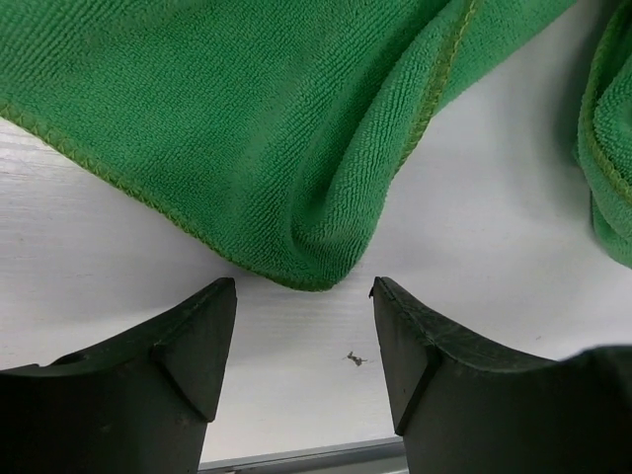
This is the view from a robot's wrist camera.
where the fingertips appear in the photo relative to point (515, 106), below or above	below
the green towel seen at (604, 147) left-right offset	right: 0.099 m
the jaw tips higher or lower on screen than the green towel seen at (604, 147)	lower
